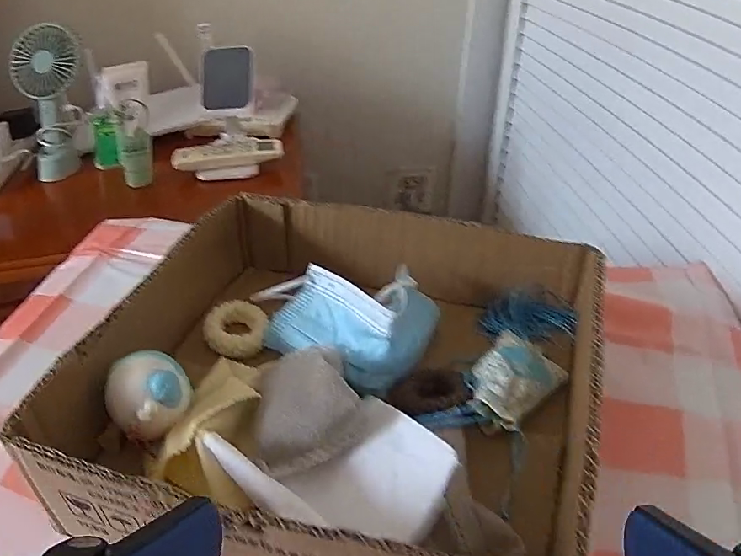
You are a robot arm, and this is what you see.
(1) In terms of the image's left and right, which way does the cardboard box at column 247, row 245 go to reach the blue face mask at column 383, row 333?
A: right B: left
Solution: A
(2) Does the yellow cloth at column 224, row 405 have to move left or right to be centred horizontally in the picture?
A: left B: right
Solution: B
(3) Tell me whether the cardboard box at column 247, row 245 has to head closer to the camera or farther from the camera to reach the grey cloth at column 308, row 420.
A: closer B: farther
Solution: A
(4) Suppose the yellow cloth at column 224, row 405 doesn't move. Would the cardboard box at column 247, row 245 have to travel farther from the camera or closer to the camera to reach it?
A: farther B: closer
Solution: B
